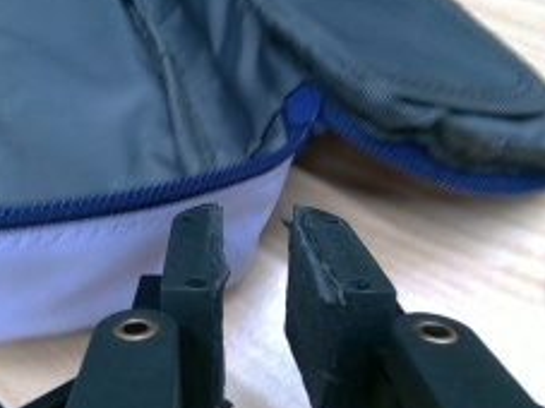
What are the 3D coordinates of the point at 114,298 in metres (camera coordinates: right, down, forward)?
(-0.034, 0.020, 0.108)

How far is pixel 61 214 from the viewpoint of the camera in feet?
0.334

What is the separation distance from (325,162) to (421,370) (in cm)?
11.6

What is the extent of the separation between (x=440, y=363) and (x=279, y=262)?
3.39 inches

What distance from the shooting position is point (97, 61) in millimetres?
187

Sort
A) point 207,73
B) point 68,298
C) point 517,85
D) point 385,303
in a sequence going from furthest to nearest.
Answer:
point 207,73
point 517,85
point 68,298
point 385,303

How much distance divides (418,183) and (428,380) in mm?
117

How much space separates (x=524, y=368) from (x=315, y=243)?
84 mm

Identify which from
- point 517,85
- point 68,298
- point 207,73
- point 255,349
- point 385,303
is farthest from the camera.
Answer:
point 207,73

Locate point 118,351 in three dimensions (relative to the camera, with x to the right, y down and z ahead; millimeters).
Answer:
(-19, 19, 64)

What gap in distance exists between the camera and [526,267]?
0.515 ft

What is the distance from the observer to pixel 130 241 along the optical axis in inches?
3.77

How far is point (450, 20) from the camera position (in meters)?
0.174

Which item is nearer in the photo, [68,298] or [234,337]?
[68,298]

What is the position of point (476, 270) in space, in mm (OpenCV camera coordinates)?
(57, 19, 155)

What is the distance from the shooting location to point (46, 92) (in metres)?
0.176

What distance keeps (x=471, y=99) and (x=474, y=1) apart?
112 millimetres

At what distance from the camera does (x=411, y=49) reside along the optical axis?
0.161 m

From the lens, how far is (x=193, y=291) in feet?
0.239

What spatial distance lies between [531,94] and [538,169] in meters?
0.021

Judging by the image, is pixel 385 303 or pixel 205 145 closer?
pixel 385 303

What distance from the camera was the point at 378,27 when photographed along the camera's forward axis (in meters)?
0.167

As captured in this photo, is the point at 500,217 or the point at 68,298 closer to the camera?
the point at 68,298
